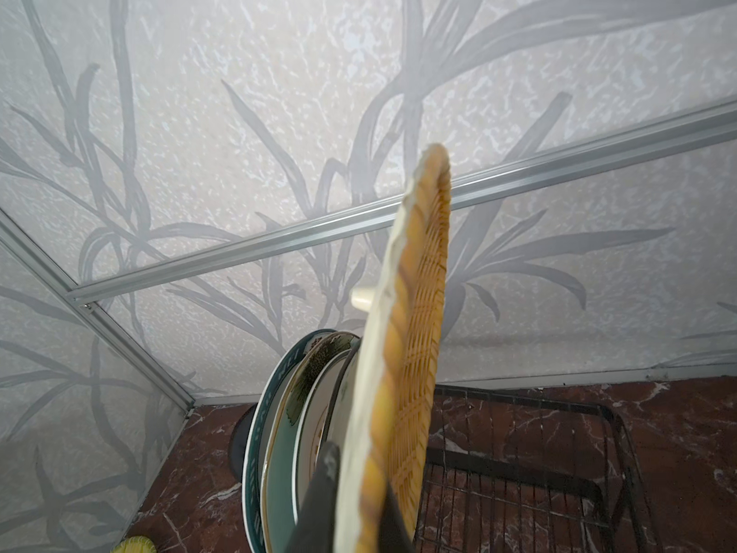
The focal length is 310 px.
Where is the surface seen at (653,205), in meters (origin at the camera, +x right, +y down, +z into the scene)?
(0.354, -0.083, 0.419)

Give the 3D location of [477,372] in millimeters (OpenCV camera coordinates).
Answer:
(211, 177, 630)

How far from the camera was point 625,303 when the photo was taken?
0.51m

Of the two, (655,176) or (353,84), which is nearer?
(353,84)

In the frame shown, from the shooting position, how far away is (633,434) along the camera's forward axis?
490mm

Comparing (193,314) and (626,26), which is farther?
(193,314)

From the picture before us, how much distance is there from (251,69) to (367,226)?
23.2 centimetres

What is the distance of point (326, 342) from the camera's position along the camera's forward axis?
0.28 meters

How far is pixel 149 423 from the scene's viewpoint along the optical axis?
30.35 inches

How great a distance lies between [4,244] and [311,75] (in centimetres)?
69.2

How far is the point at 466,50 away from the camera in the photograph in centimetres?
34.4

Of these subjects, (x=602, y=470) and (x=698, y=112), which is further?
(x=602, y=470)

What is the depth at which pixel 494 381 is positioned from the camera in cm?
62.2

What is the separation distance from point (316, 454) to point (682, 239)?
521 mm

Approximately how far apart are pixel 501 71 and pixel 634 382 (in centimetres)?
50.7

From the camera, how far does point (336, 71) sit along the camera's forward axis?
14.44 inches

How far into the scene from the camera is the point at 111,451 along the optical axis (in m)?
0.68

